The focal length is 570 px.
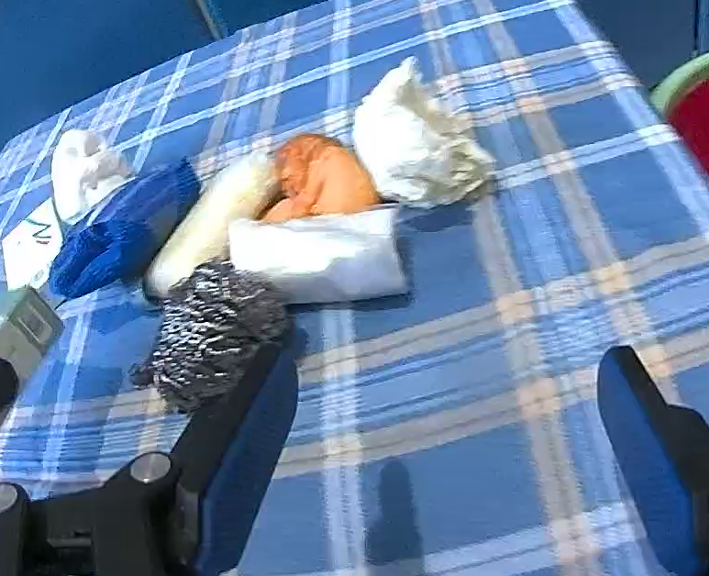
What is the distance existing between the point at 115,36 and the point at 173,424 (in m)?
0.551

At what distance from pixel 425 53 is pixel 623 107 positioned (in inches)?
5.38

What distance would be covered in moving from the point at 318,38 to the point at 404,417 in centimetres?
31.0

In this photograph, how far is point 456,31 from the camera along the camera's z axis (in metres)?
0.330

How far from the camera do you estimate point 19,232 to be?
13.31 inches

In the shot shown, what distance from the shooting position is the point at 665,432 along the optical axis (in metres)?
0.081

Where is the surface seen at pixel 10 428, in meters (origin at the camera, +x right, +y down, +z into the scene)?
(-0.189, 0.081, 0.259)

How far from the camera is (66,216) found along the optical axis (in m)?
0.324

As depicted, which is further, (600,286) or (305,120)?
(305,120)

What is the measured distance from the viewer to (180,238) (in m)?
0.253

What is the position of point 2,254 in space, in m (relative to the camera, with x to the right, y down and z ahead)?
(-0.275, -0.015, 0.374)

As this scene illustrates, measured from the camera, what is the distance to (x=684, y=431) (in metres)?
0.080

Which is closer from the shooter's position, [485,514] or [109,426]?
[485,514]

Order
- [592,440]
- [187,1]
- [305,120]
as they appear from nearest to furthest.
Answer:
1. [592,440]
2. [305,120]
3. [187,1]

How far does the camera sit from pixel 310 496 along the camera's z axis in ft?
0.600

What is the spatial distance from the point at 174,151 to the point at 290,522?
10.40 inches

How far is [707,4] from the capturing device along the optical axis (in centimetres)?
83.8

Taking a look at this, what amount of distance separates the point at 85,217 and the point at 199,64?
0.237 metres

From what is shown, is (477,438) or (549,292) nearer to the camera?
(477,438)

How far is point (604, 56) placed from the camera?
0.874 feet

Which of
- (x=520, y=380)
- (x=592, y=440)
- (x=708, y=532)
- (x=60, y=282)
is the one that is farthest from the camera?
(x=60, y=282)

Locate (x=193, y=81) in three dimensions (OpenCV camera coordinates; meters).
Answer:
(-0.135, -0.161, 0.421)
